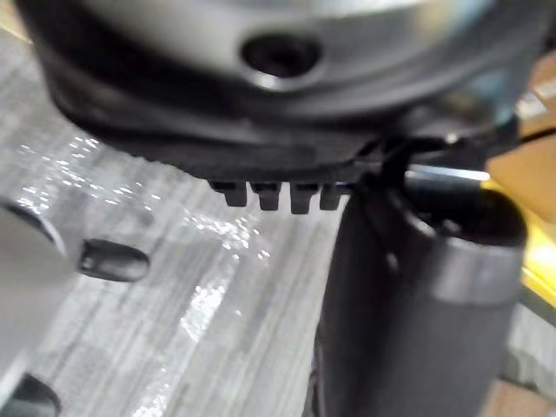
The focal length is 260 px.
How far is point (444, 156) from where the picture was taken, in inches? -> Around 2.0 inches.
How far is point (444, 156) from point (77, 199), in inches? -> Around 25.0 inches.
How far would I have to move to get from point (268, 277) to point (322, 80) in a straight line, in inches? -> Around 25.3 inches.
I need the actual distance from point (118, 359) to point (19, 52), not the on-screen one. Use inches. -> Around 25.0 inches.
checking depth order, point (322, 80) or point (19, 52) nearer the camera? -> Point (322, 80).
